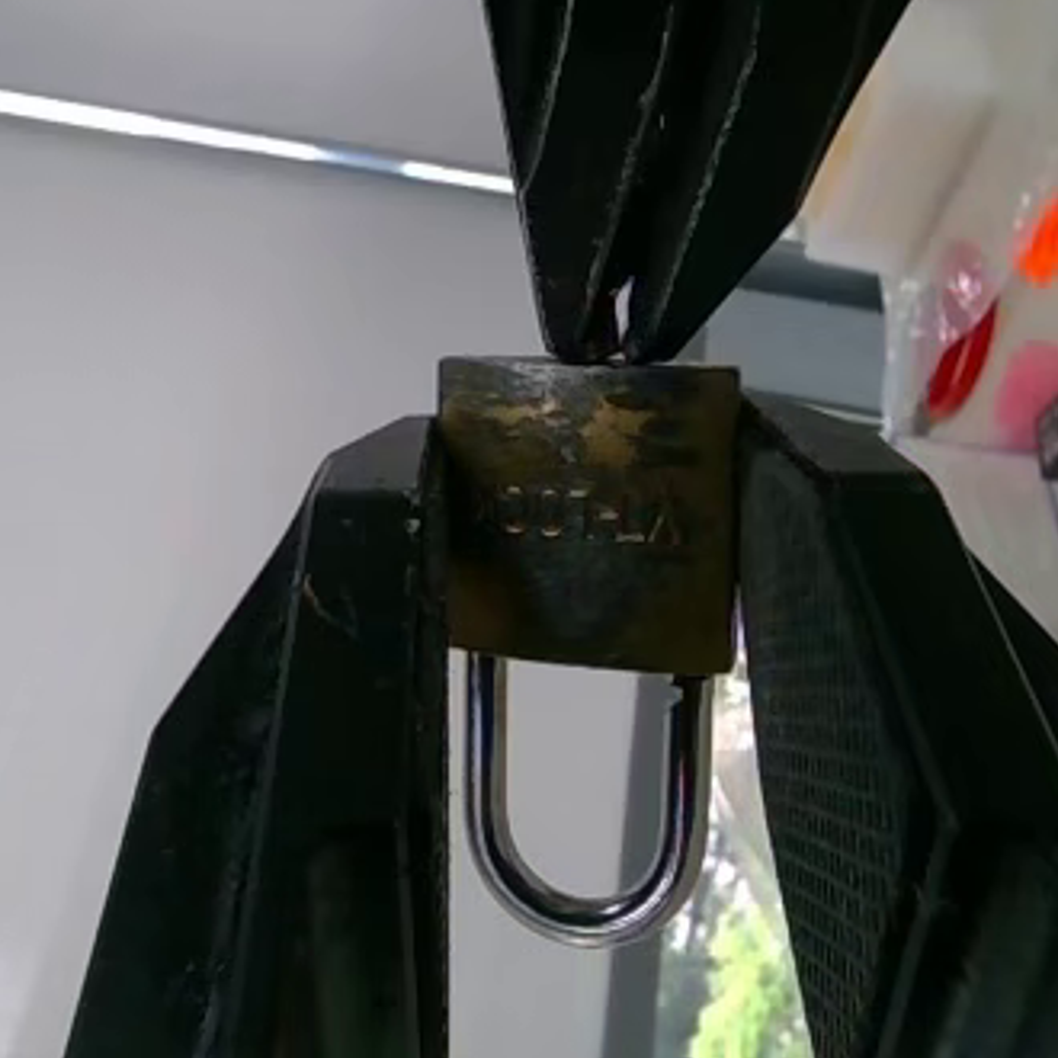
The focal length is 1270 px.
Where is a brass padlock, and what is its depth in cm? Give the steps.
Position in the image: (591, 533)
Endpoints: (584, 666), (590, 368)
Size in pixels = √((590 - 584)² + (666 - 368)²) = 298 px
True size ≈ 2.4 cm
Distance from the camera = focal length × true size / size in pixels = 1270 × 2.4 / 298 = 10.2 cm
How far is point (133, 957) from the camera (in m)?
0.057
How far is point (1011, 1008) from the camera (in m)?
0.059
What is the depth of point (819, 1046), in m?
0.072
